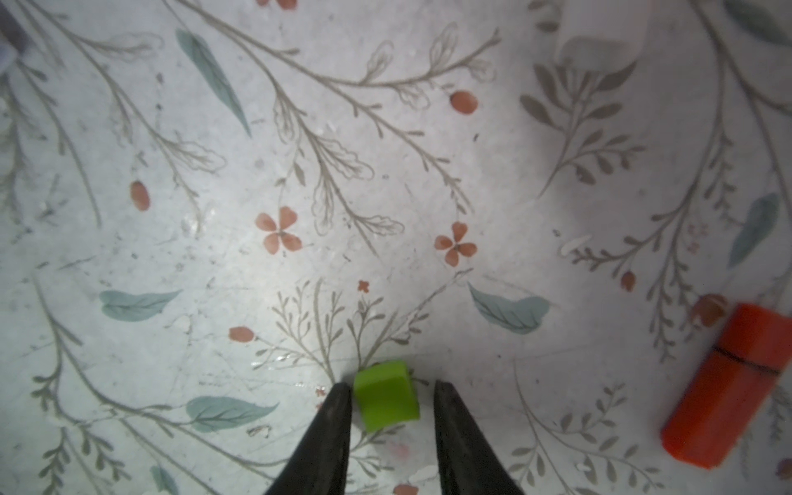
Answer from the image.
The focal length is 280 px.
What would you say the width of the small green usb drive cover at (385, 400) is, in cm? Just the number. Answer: 1.9
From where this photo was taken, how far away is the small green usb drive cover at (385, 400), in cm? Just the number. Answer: 8.9
